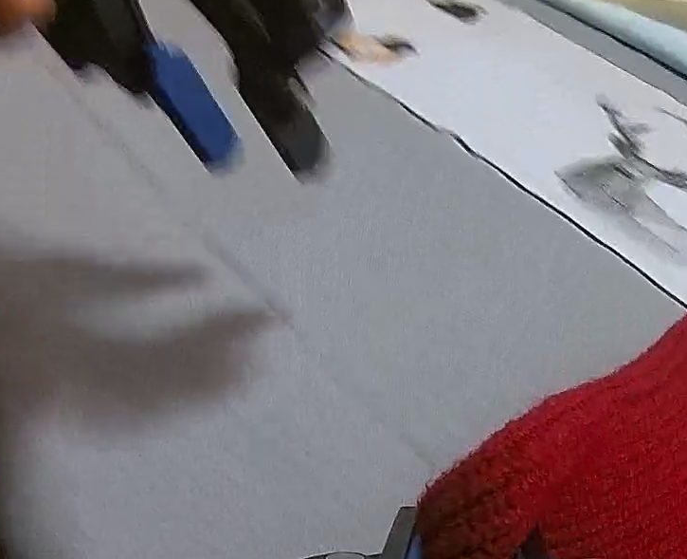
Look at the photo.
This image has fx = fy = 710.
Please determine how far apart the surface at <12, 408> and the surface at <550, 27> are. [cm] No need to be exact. 71 centimeters
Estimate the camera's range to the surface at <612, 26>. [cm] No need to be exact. 80 centimeters
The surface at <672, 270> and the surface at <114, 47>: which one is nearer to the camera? The surface at <114, 47>
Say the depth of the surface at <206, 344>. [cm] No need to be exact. 30 centimeters
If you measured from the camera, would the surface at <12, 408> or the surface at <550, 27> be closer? The surface at <12, 408>
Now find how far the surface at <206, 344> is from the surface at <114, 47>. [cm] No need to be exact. 13 centimeters
